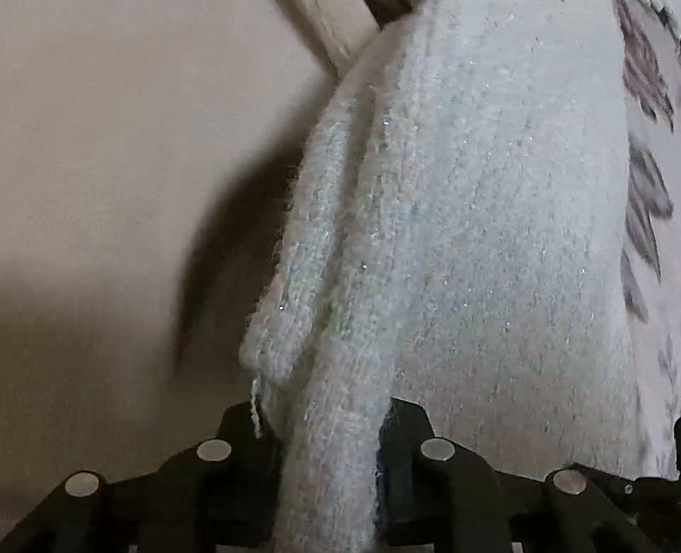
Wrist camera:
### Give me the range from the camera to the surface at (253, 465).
The surface at (253, 465) is at a depth of 0.075 metres.

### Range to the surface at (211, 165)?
The distance from the camera to the surface at (211, 165) is 0.159 metres.

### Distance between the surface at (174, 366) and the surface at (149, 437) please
Taking depth into account, the surface at (174, 366) and the surface at (149, 437) are 0.029 metres apart.

